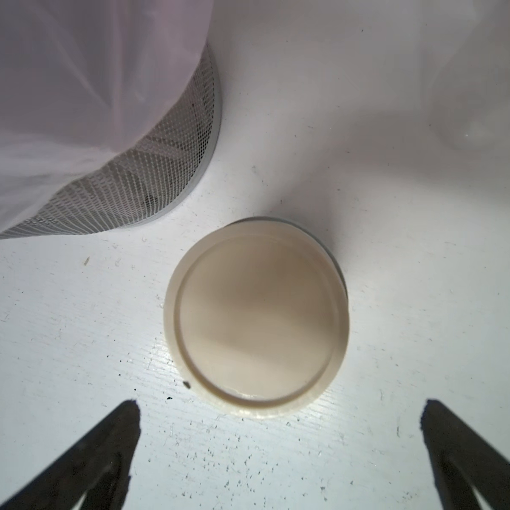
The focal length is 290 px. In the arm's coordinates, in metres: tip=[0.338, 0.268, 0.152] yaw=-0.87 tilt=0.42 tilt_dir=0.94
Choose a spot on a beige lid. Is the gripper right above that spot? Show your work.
Beige lid: pixel (256, 315)
Spot straight below the gripper: (287, 374)
Offset right in the picture ~ -0.014 m
Offset up in the picture ~ 0.024 m
Picture right, in the arm's axes = (cos(yaw), sin(yaw)) = (cos(-0.87), sin(-0.87)) = (0.645, -0.764)
Picture up, in the arm's axes = (-sin(yaw), cos(yaw)) = (0.764, 0.645)
Move = offset right * picture right + offset up * picture up = -0.014 * (0.645, -0.764) + 0.024 * (0.764, 0.645) = (0.009, 0.026) m
Target = tip + move = (0.338, 0.268) + (0.009, 0.026) = (0.347, 0.294) m
Length of the move = sqrt(0.009**2 + 0.026**2) = 0.028 m
Lined up (within 0.02 m)? 0.028 >= 0.02, so no
